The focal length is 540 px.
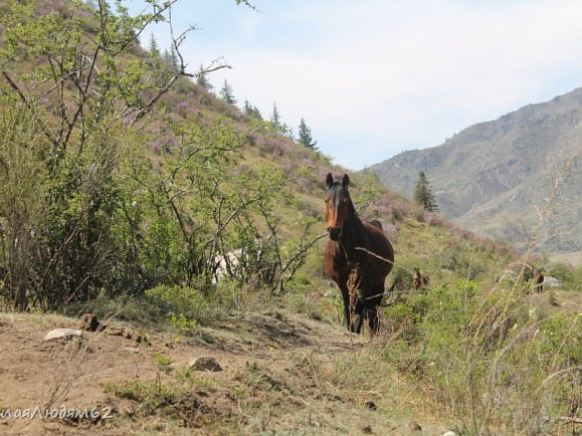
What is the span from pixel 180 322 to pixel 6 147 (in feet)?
9.50

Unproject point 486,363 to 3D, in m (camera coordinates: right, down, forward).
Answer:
(1.71, 1.27, 4.71)

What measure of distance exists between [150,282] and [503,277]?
5863mm

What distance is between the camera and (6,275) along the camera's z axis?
632 centimetres

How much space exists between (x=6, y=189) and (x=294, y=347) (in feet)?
12.5

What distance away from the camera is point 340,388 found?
502cm

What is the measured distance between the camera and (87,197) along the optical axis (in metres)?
6.71

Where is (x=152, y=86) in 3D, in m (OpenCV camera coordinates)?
(-2.20, -2.08, 8.51)

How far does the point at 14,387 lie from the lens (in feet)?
12.6

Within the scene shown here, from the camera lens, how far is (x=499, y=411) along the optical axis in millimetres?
4009

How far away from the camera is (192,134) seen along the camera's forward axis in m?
9.21

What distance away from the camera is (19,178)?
5.98m

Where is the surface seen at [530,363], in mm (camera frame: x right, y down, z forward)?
(2208, 1340, 4963)

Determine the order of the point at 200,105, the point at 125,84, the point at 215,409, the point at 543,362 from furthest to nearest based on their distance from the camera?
the point at 200,105 > the point at 125,84 > the point at 543,362 > the point at 215,409

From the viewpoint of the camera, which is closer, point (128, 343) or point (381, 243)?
point (128, 343)

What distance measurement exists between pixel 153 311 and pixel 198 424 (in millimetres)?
3212

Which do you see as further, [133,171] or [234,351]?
[133,171]

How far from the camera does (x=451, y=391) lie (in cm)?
479

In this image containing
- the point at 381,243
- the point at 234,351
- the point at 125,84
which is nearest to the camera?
the point at 234,351

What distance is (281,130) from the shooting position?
1075 centimetres

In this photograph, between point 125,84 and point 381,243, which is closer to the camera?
point 125,84

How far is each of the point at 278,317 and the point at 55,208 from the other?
11.5ft

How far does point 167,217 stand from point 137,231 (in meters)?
0.61
